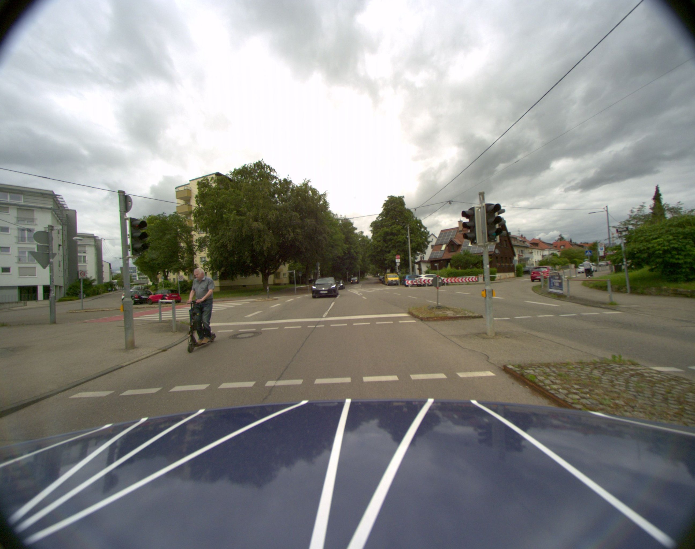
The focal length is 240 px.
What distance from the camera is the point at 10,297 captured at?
114 ft

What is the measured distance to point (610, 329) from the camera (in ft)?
21.7

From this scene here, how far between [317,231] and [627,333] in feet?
102

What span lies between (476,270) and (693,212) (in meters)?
19.0

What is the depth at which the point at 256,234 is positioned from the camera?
1166 inches

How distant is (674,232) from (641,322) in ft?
17.9

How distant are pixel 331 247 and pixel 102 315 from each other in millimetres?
29638

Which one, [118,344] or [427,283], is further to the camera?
[427,283]

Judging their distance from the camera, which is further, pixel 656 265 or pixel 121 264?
pixel 656 265

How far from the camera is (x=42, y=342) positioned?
24.1 ft

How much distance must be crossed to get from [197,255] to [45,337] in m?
31.2

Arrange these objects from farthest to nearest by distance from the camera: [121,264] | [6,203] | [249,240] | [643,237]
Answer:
[6,203] → [249,240] → [643,237] → [121,264]

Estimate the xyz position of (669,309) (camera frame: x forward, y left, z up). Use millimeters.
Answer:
(8128, -10682, -1065)

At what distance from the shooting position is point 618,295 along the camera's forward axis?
1102 centimetres

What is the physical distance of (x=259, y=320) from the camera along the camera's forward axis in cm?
985

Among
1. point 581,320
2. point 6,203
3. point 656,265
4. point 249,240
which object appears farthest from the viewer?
point 6,203

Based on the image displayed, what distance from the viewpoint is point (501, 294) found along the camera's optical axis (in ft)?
52.5

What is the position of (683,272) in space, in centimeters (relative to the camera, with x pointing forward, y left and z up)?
(900, -1235, 17)

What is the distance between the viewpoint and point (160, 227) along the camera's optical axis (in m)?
31.5

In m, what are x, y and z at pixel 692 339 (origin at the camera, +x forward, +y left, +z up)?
(5.45, -7.69, -1.39)

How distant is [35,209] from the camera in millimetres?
36493

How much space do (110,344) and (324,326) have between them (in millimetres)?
5872

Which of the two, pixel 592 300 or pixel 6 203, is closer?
pixel 592 300
